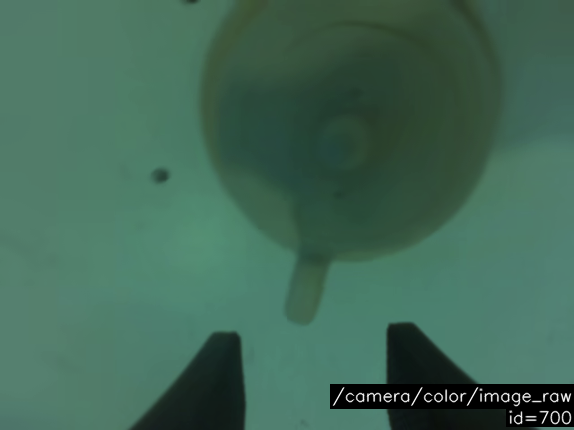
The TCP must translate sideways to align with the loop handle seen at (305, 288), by 0.8 centimetres to the right.
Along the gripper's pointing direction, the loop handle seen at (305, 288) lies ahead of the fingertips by 10.5 centimetres.
